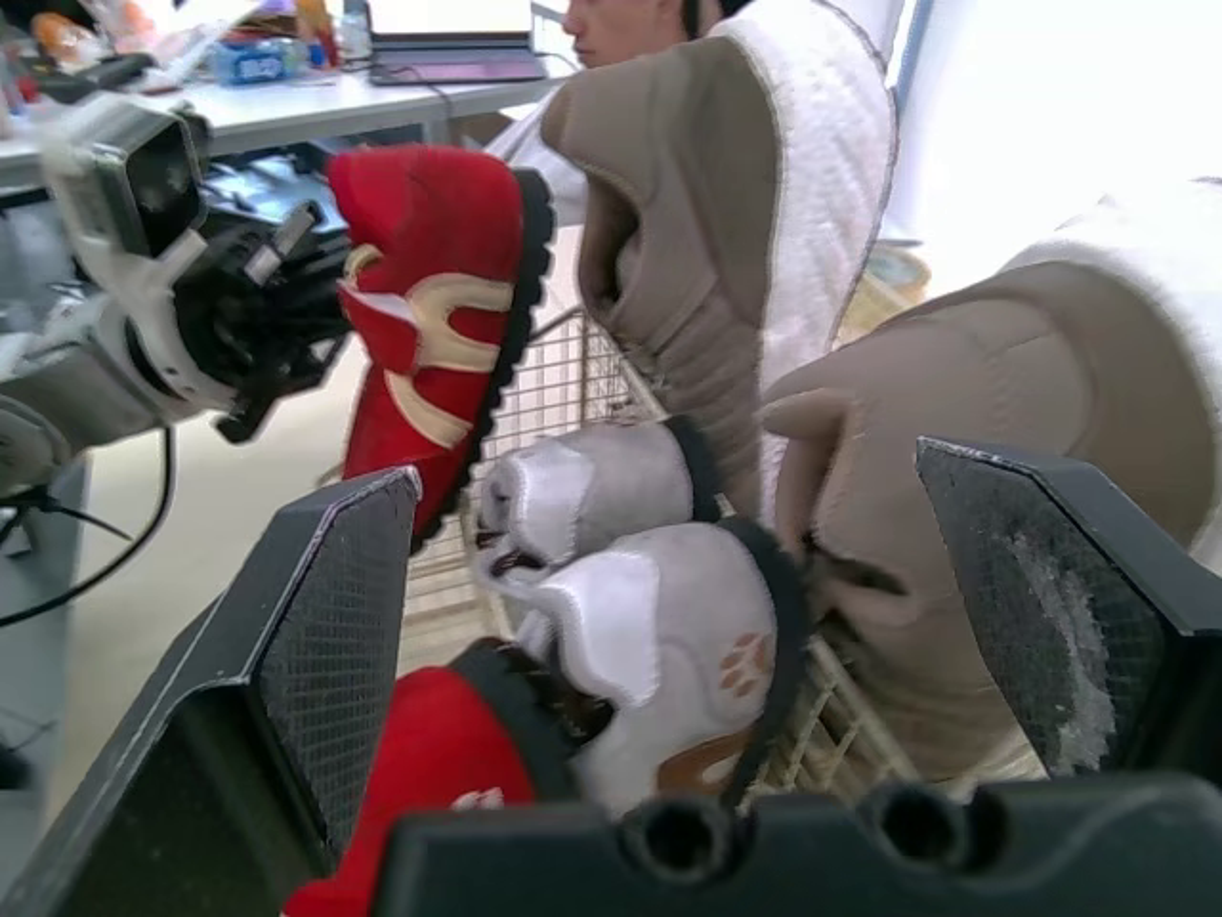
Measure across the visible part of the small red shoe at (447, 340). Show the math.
True span ≈ 11.6 cm
Edge pixels: (438, 148), (456, 499)
Span in the image = √((456 − 438)² + (499 − 148)²) = 351 px
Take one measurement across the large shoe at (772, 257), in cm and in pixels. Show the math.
True span ≈ 11.2 cm
Edge pixels: (586, 303), (876, 232)
Span in the image = √((876 − 586)² + (303 − 232)²) = 299 px
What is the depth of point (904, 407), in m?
0.124
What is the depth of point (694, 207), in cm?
24.2
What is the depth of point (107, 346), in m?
0.296
